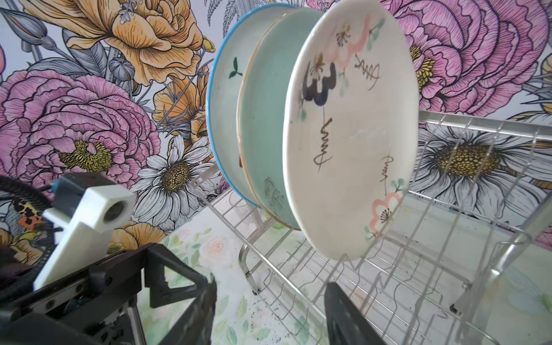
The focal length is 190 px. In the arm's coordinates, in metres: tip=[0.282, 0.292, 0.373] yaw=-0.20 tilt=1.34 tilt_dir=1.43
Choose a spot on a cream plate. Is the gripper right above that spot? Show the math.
Cream plate: at (351, 99)
Where the gripper would land: below the picture
Error right in the picture ≈ 0.079 m
Error up in the picture ≈ 0.131 m
Picture right, in the arm's axes = (cos(yaw), sin(yaw)) = (cos(-0.20), sin(-0.20)) = (0.980, -0.199)
Picture up, in the arm's axes = (-sin(yaw), cos(yaw)) = (0.199, 0.980)
Move = error right * picture right + error up * picture up = 0.079 * (0.980, -0.199) + 0.131 * (0.199, 0.980) = (0.103, 0.113) m
Goal = tip + move = (0.282, 0.292) + (0.103, 0.113) = (0.385, 0.405) m
Distance to move = sqrt(0.103^2 + 0.113^2) = 0.153 m
Lined up (within 0.02 m)? 0.153 >= 0.02, so no
